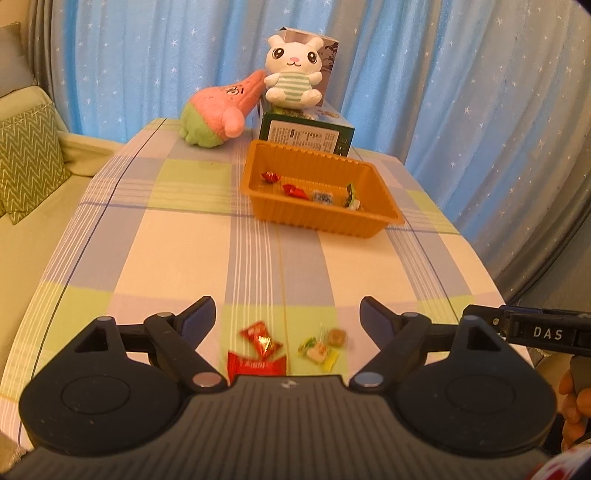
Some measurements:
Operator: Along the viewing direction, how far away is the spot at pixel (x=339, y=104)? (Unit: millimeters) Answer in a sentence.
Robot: I'd say 765 mm.
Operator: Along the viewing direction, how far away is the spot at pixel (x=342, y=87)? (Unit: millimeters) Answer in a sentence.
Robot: I'd say 725 mm.
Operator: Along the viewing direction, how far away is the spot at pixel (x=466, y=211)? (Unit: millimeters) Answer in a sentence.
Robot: I'd say 1001 mm.
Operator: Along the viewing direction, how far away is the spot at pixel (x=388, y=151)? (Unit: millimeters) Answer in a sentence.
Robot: I'd say 874 mm.
